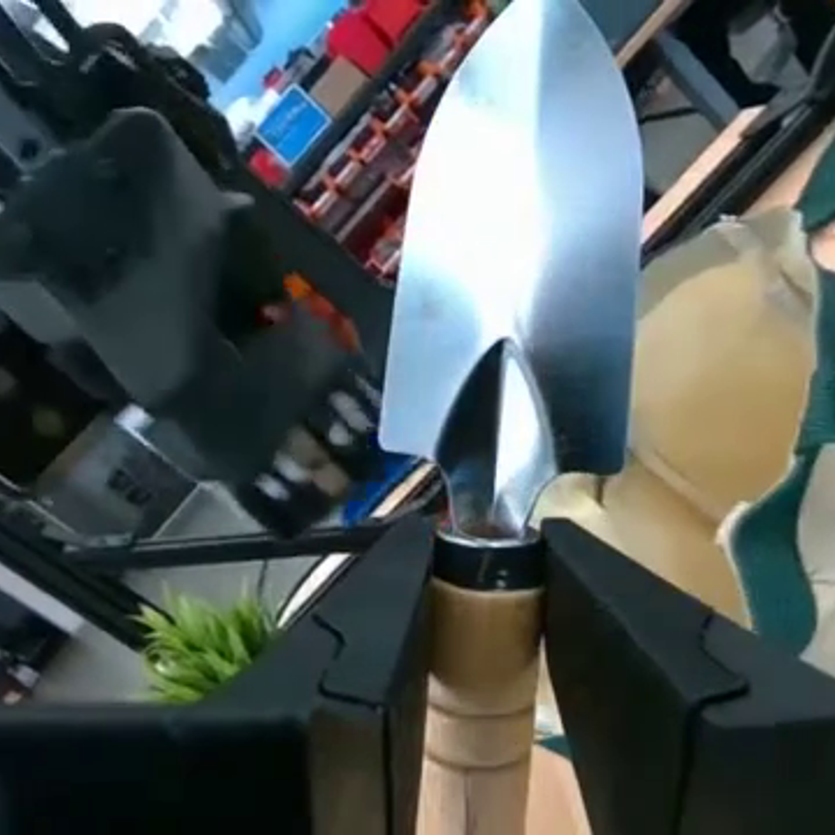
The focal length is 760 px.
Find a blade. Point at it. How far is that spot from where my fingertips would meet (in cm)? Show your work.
Where the fingertips would meet: at (480, 549), depth ≈ 10.9 cm
Blade: at (520, 270), depth ≈ 10.0 cm
Ahead = object depth - fingertip depth = 10.0 - 10.9 = -0.9 cm
Right of the fingertips ≈ 0.4 cm
Down from the fingertips ≈ -3.9 cm
Total distance = √(ahead² + right² + down²) = √((-0.9)² + 0.4² + (-3.9)²) = 4.0 cm
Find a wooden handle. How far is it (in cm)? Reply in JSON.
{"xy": [483, 622], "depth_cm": 9.6}
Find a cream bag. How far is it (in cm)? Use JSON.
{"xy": [812, 497], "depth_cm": 16.5}
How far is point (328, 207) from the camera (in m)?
2.19
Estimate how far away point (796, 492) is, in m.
0.16
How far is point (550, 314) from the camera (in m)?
0.10
